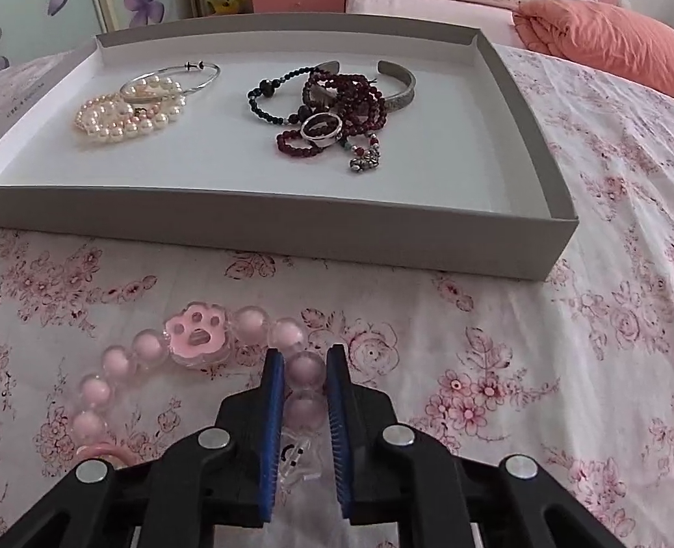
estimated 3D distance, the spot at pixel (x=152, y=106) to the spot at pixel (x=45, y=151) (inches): 3.2
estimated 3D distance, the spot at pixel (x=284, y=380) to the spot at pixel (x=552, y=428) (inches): 3.6
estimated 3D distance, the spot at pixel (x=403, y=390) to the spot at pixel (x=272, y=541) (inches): 2.5
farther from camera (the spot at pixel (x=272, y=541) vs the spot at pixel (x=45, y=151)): spot at pixel (x=45, y=151)
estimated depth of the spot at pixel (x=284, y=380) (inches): 4.5
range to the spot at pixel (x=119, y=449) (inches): 4.2
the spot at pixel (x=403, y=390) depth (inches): 4.9
